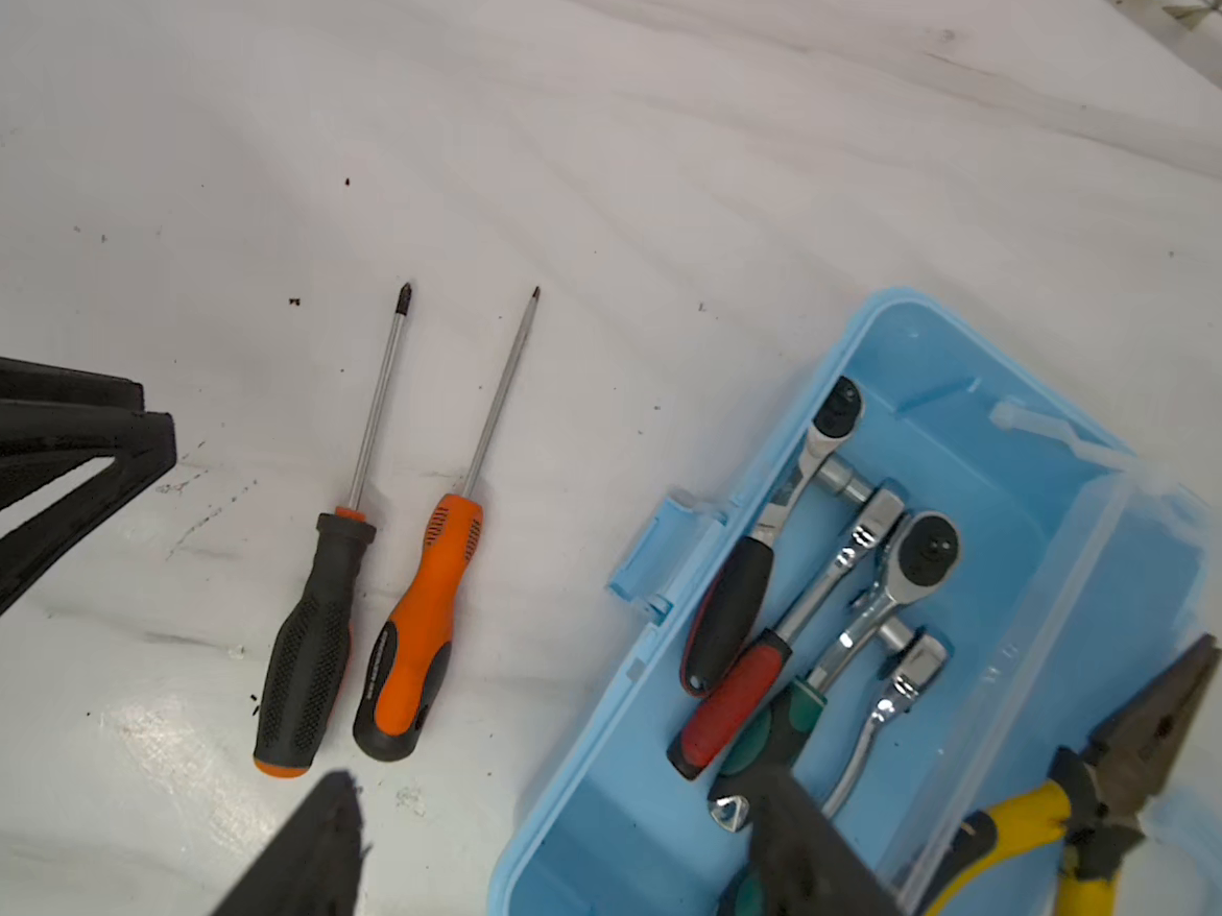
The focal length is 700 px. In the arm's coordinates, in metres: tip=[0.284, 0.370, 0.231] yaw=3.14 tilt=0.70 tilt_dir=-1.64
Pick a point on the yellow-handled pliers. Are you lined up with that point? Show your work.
Yellow-handled pliers: pixel (1081, 810)
Where the gripper would land if it went straight down: (516, 661)
Gap right in the image ≈ 0.179 m
Gap up in the image ≈ -0.038 m
Image right, in the arm's axes = (cos(yaw), sin(yaw)) = (cos(3.14), sin(3.14)) = (-1.000, 0.002)
Image up, in the arm's axes = (-sin(yaw), cos(yaw)) = (-0.002, -1.000)
Move = gap right × image right + gap up × image up = 0.179 × (-1.000, 0.002) + (-0.038) × (-0.002, -1.000) = (-0.179, 0.038) m
Goal = tip + move = (0.284, 0.370) + (-0.179, 0.038) = (0.105, 0.408) m
Distance to move = √((-0.179)² + 0.038²) = 0.183 m
Lined up (within 0.02 m)? 0.183 ≥ 0.02, so no
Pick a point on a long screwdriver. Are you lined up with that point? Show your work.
Long screwdriver: pixel (309, 653)
Where the gripper would land if it went straight down: (516, 661)
Gap right in the image ≈ -0.081 m
Gap up in the image ≈ 0.007 m
Image right, in the arm's axes = (cos(yaw), sin(yaw)) = (cos(3.14), sin(3.14)) = (-1.000, 0.002)
Image up, in the arm's axes = (-sin(yaw), cos(yaw)) = (-0.002, -1.000)
Move = gap right × image right + gap up × image up = -0.081 × (-1.000, 0.002) + 0.007 × (-0.002, -1.000) = (0.081, -0.007) m
Goal = tip + move = (0.284, 0.370) + (0.081, -0.007) = (0.365, 0.363) m
Distance to move = √(0.081² + (-0.007)²) = 0.081 m
Lined up (within 0.02 m)? 0.081 ≥ 0.02, so no
